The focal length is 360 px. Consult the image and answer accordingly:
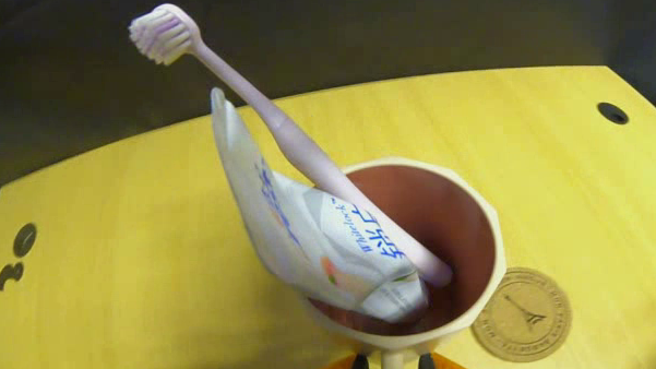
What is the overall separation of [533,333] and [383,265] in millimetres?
216

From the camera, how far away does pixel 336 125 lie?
399 millimetres

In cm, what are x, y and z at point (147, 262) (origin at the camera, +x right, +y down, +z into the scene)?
(-18.1, 8.1, 30.4)

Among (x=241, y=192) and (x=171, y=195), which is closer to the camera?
(x=241, y=192)

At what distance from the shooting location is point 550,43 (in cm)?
38.4

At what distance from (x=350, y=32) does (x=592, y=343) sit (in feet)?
1.34

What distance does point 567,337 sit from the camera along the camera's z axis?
21.0cm

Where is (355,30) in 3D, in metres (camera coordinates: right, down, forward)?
(0.021, -0.184, 0.334)

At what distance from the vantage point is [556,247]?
0.878 feet

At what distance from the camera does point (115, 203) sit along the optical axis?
1.177ft

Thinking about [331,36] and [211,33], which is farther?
[331,36]

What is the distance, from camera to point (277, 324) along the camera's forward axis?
257mm

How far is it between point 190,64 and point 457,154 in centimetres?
31.1

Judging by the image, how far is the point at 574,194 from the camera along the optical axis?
11.93 inches

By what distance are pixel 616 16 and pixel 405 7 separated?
0.32 meters

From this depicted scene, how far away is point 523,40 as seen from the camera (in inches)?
14.96

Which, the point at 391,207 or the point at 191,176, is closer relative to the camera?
the point at 391,207

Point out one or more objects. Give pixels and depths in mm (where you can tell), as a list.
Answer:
- beige cup [452,323]
- white toothpaste tube [306,234]: 93 mm
- pale pink toothbrush [267,119]
- table [136,283]: 290 mm
- round brown coaster [522,313]: 232 mm
